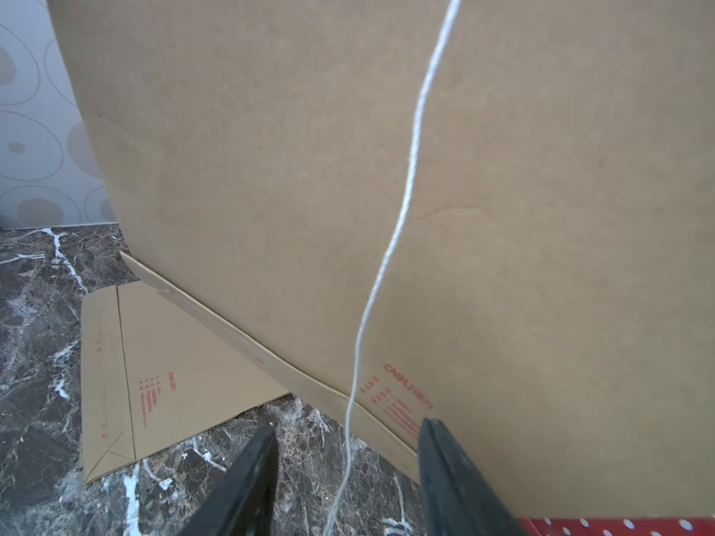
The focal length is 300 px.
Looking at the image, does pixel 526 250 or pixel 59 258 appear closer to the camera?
pixel 526 250

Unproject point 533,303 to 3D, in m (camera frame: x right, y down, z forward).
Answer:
(0.050, 0.009, 0.087)

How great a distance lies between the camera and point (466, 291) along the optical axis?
0.311 ft

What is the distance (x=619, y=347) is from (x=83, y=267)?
60.5cm

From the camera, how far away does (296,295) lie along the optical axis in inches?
5.29

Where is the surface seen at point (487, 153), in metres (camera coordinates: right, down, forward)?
(0.031, -0.025, 0.072)

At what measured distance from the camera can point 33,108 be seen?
1.438 feet

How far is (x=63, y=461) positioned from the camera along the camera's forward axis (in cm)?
27.7

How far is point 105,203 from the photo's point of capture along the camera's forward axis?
0.56 m

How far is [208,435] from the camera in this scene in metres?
0.33

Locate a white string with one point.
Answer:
(406,199)

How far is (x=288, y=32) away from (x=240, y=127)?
3.2cm

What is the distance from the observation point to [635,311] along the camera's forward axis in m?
0.08

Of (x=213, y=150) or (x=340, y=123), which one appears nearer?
(x=340, y=123)

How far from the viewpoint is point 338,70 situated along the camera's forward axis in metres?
0.07

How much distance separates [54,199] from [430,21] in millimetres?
716

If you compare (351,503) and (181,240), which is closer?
(181,240)
